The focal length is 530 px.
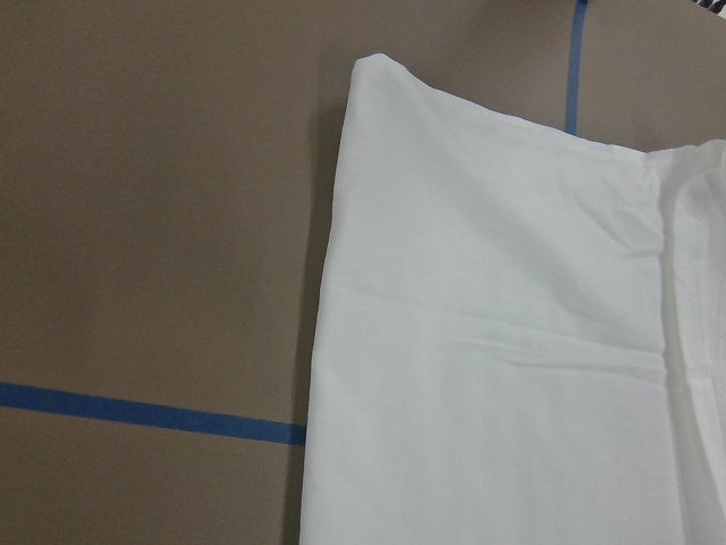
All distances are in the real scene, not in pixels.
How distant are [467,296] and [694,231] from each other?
0.203 m

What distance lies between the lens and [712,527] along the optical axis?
34.8 centimetres

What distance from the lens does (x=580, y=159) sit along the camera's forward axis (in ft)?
1.205

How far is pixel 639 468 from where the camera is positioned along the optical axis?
33.7 cm

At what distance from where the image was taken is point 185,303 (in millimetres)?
260

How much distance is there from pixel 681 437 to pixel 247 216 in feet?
1.044

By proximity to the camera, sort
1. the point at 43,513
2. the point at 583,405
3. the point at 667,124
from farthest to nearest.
the point at 667,124 → the point at 583,405 → the point at 43,513

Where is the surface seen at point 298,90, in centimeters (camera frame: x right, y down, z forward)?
(-3.7, -10.7, 30.5)

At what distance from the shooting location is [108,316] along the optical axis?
247mm

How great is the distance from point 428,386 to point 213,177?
0.163 m

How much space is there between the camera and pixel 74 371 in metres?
0.238

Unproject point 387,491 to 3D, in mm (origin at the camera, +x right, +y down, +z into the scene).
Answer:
(12, 112, 275)

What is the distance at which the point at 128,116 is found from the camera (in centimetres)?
26.8

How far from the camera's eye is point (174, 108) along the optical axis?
277mm

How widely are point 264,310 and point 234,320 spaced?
1.6cm

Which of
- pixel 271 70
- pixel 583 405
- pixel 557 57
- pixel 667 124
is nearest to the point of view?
pixel 271 70

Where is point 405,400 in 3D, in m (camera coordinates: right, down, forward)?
(0.023, 0.068, 0.289)

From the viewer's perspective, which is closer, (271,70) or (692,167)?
(271,70)

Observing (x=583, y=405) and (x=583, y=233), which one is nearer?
(x=583, y=405)

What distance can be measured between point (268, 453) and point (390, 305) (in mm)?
101

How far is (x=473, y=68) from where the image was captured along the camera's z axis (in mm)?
354

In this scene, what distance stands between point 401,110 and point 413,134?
0.016 m

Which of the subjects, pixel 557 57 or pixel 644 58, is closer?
pixel 557 57
